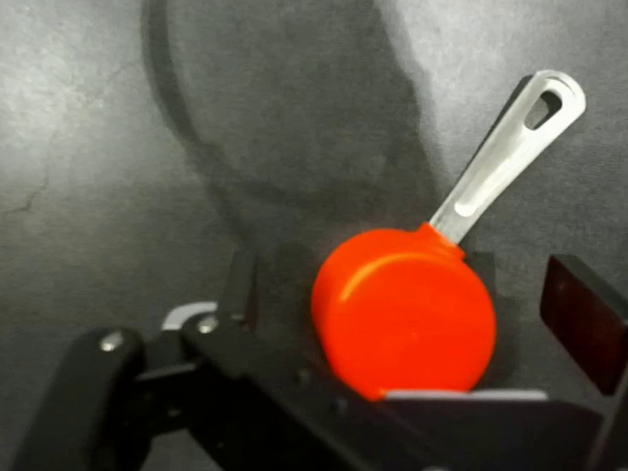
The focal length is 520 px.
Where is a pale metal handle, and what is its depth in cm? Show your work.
Pixel: (502, 153)
Opposite edges: (430, 224), (571, 77)
Apparent size = sqrt((571 - 430)^2 + (224 - 77)^2) = 204 px
Physical size: about 6.9 cm
Depth = focal length * physical size / apparent size = 520 * 6.9 / 204 = 17.6 cm
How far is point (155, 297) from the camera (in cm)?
18.3
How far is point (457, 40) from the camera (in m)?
0.18
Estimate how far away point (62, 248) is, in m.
0.18
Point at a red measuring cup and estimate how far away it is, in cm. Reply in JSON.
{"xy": [405, 314], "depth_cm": 14.9}
